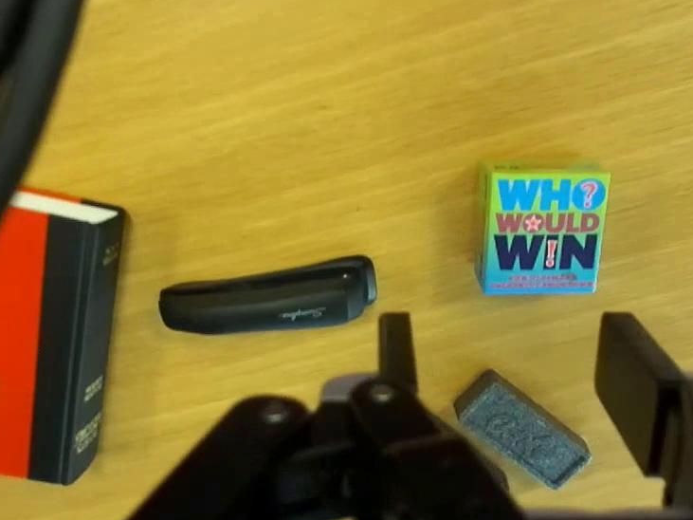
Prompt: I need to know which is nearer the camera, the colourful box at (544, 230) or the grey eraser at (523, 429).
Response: The colourful box.

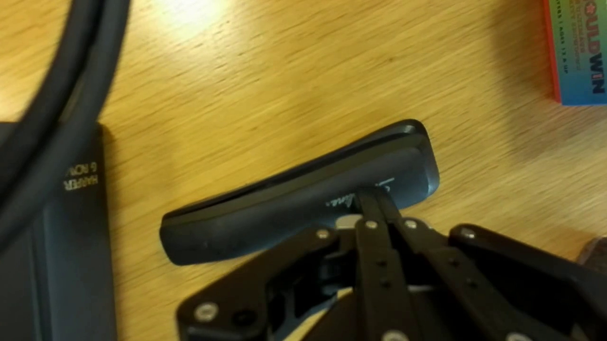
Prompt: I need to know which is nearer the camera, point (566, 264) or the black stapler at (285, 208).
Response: Point (566, 264).

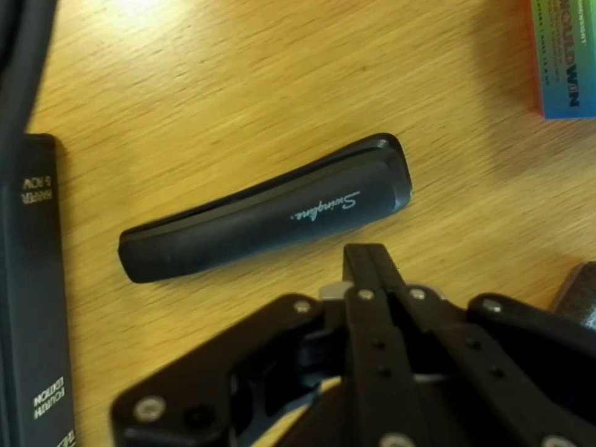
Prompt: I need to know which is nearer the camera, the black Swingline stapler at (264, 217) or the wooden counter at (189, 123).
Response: The black Swingline stapler.

